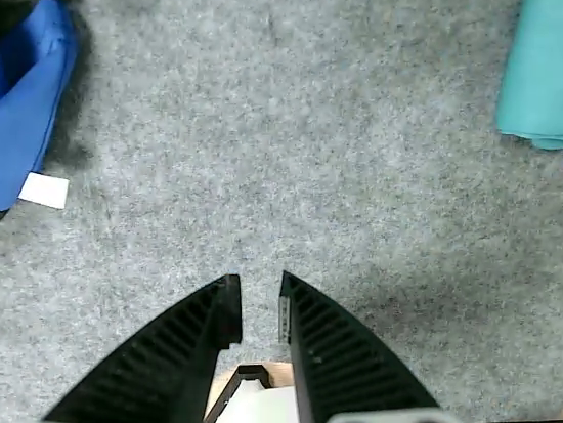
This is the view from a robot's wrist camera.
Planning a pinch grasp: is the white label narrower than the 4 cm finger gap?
Yes
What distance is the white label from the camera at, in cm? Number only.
20.0
